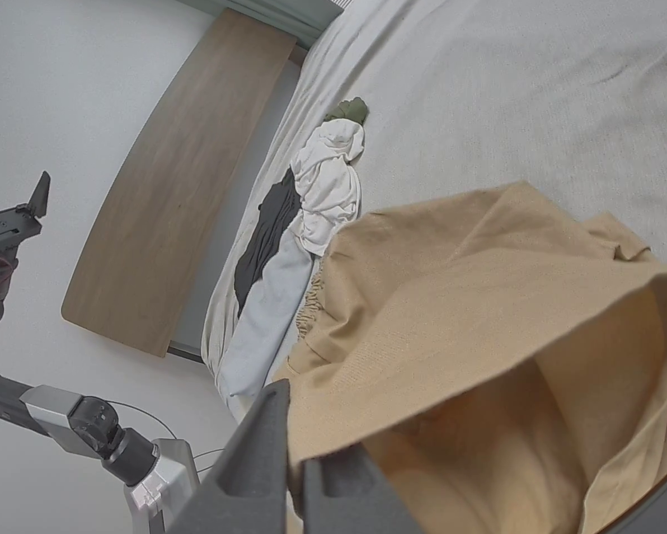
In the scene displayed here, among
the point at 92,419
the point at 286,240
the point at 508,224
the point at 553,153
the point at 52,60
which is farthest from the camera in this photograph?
the point at 52,60

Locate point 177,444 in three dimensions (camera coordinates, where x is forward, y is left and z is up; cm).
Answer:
(42.7, 26.2, -32.3)

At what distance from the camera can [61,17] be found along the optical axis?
63.1cm

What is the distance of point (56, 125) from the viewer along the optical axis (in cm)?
70.0

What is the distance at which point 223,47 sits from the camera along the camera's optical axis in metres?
0.98

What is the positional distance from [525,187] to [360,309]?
0.491 feet

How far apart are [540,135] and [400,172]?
0.18 meters

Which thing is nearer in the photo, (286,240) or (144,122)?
(286,240)

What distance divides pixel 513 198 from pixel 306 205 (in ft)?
1.18

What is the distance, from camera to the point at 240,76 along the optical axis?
101.6cm

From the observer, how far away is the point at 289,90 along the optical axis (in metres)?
1.21

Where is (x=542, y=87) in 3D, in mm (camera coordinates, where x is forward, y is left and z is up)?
(199, -191, 149)

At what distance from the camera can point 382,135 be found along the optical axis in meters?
0.41

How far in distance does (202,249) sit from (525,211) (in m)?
0.97

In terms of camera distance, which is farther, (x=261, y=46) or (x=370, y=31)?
(x=261, y=46)

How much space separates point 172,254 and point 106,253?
0.23 m

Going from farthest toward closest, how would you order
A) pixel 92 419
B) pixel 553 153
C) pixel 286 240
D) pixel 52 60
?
1. pixel 52 60
2. pixel 286 240
3. pixel 92 419
4. pixel 553 153

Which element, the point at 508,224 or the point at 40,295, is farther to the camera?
the point at 40,295

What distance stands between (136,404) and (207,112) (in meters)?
1.15

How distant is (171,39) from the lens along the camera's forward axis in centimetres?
92.7

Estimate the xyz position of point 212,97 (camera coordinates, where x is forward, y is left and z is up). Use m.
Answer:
(0.962, 0.469, 0.670)

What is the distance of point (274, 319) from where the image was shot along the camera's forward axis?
1.575 ft

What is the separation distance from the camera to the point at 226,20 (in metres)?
0.98
